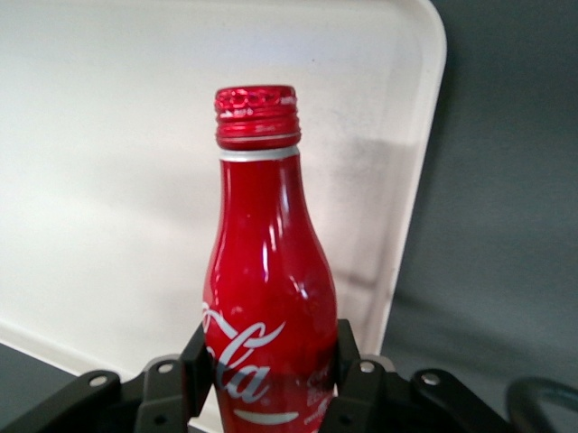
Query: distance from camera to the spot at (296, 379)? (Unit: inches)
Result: The camera is 4.6 inches from the spot at (296, 379).
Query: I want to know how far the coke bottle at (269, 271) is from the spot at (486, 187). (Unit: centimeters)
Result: I'd say 12.8 centimeters.
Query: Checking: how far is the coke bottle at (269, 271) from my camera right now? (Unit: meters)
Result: The camera is 0.110 meters from the coke bottle at (269, 271).
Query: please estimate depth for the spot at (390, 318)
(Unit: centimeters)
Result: 19.6 centimeters from the camera.
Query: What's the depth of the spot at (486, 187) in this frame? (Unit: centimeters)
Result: Around 17.5 centimeters.
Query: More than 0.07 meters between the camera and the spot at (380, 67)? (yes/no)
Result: yes
